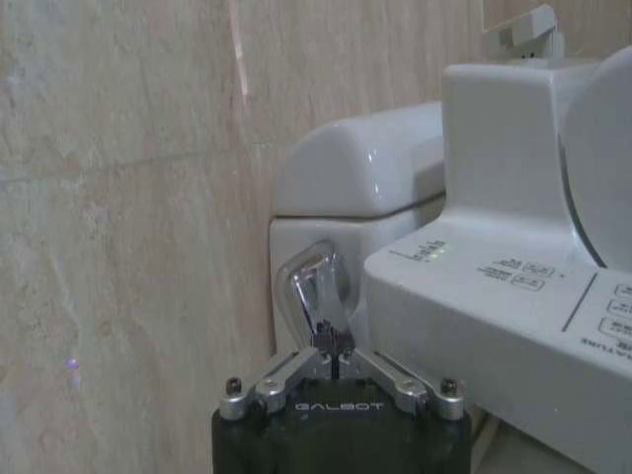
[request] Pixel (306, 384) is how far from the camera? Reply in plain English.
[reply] Pixel (306, 384) is at a depth of 144 mm.
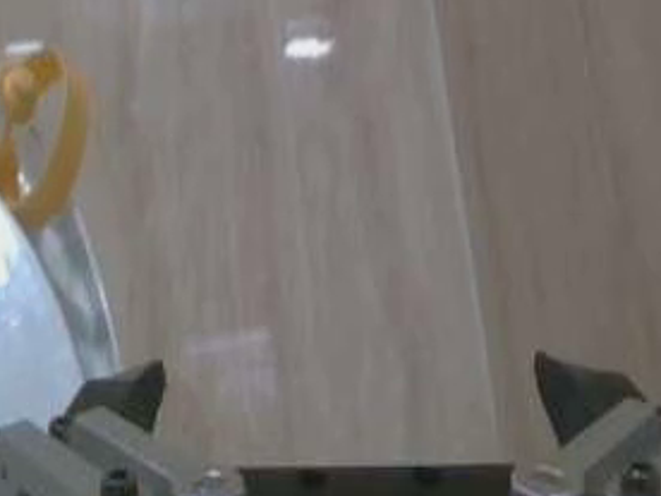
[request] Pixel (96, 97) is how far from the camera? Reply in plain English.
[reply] Pixel (96, 97) is at a depth of 703 mm.
